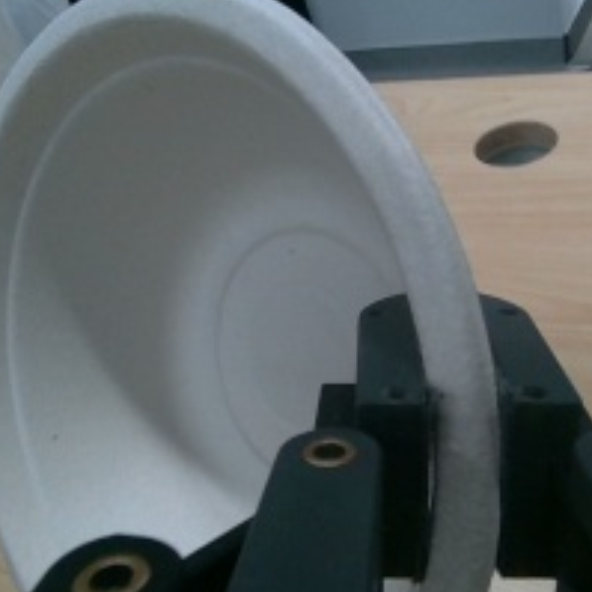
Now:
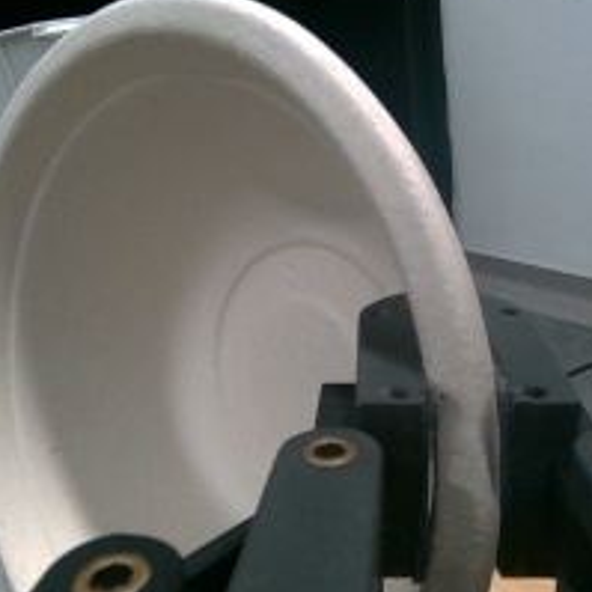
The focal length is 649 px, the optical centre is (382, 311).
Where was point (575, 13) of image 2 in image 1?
out of view
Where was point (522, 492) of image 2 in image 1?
on the gripper
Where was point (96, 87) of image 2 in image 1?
moved
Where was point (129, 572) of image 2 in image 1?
on the gripper
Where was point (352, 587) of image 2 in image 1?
on the gripper
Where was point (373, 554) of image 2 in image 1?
on the gripper
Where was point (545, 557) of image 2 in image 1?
on the gripper
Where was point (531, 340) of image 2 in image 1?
on the gripper
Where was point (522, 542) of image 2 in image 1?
on the gripper
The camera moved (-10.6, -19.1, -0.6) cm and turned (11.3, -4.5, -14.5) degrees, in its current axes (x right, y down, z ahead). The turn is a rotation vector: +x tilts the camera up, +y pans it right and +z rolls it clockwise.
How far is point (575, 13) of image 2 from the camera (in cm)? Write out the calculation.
Match in image 1: out of view, so can't triangulate
Estimated depth ≈ 154.5 cm
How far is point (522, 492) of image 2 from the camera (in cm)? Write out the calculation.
Match in image 1: it moves with the camera, so can't triangulate
Estimated depth ≈ 7.9 cm
